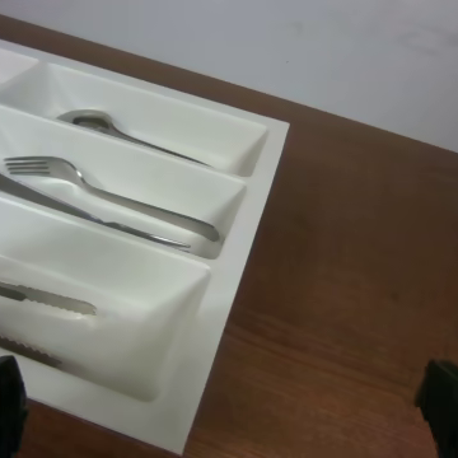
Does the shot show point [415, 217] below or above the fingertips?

Above.

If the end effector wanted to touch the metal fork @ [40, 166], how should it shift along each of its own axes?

16.2 cm left, 3.0 cm down, 27.9 cm forward.

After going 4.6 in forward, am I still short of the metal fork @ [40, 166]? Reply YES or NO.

YES.

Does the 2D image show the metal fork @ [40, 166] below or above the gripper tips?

Above.

